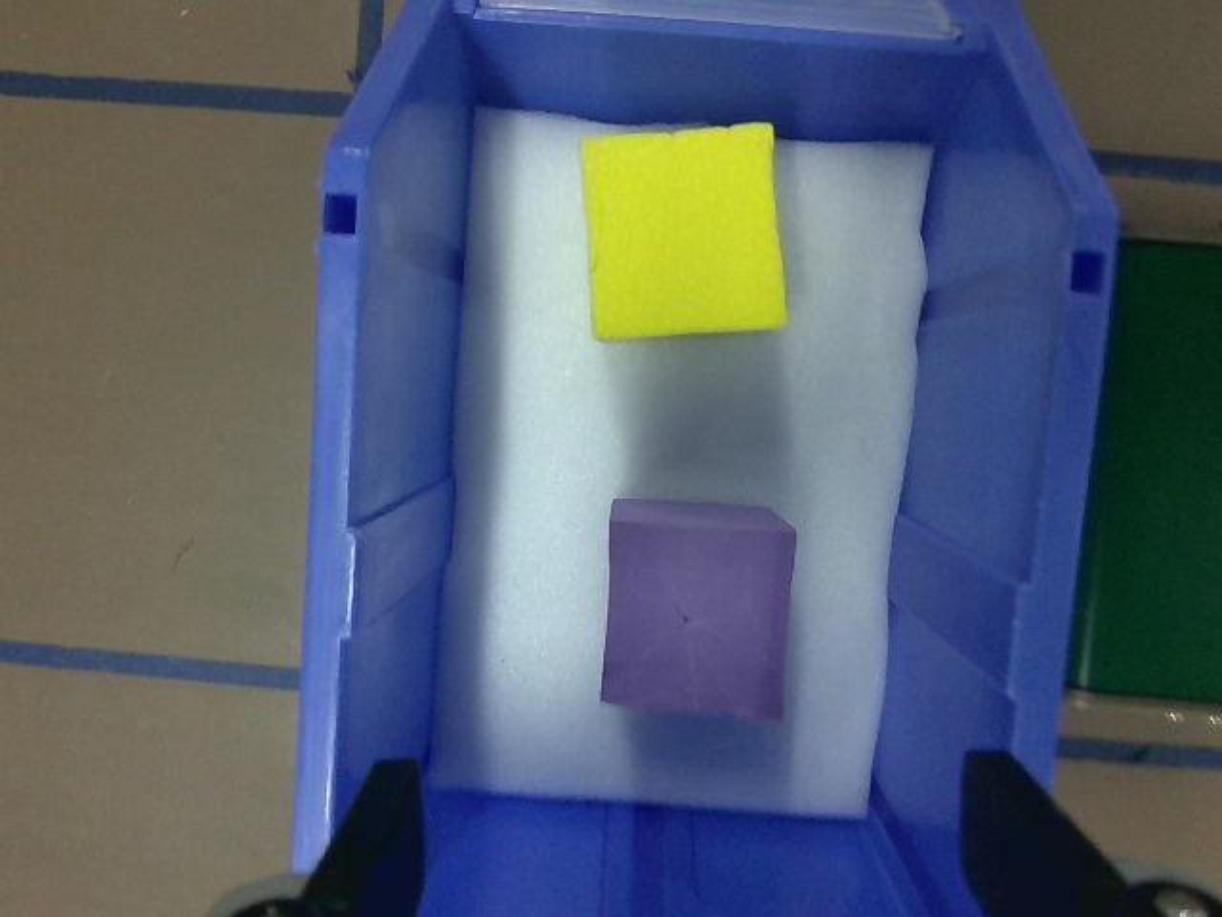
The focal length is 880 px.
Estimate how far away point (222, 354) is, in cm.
36.8
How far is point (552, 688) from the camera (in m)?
0.338
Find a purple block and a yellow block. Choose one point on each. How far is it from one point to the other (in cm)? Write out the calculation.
Purple block: pixel (697, 608), depth: about 27.5 cm
Yellow block: pixel (686, 230), depth: about 26.6 cm
Gap across the image: about 11.6 cm
Depth gap = 27.5 - 26.6 = 0.9 cm
Straight-line distance = sqrt(gap across the image^2 + depth gap^2) = sqrt(11.6^2 + 0.9^2) = 11.6 cm
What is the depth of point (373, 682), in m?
0.264
